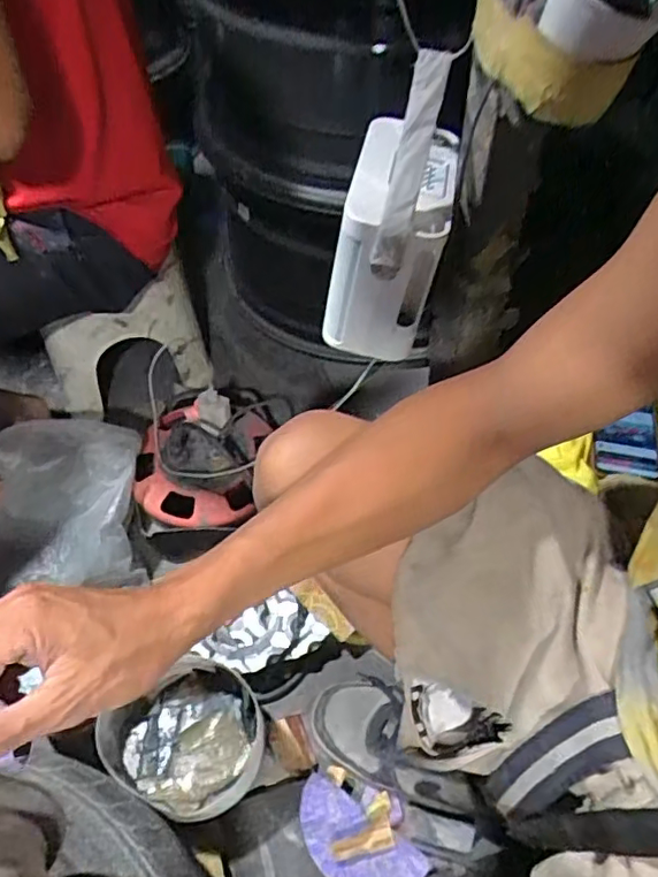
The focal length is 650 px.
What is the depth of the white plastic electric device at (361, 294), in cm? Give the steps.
Endpoints: (438, 129), (380, 362)
True size ~ 25.0 cm
Size in pixels = sqrt((438 - 380)**2 + (362 - 129)**2) = 240 px
Distance from the camera = focal length * true size / size in pixels = 650 * 25.0 / 240 = 67.7 cm
